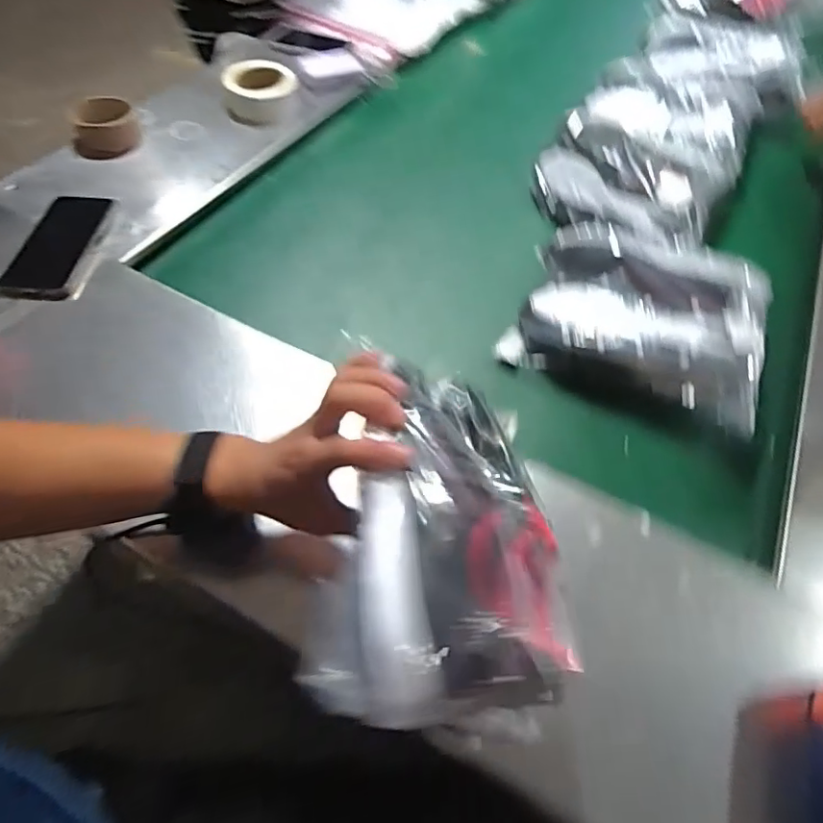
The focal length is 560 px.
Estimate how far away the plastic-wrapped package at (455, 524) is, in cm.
38.1
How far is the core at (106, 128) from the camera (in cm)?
81.6
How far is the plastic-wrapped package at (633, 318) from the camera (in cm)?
66.3
